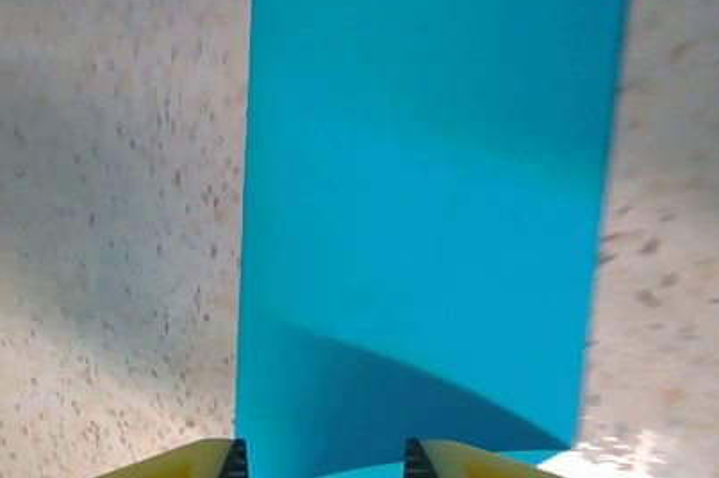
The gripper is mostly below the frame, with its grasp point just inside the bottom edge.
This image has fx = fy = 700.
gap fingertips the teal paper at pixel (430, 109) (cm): 9
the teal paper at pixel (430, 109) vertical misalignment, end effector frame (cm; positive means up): 2
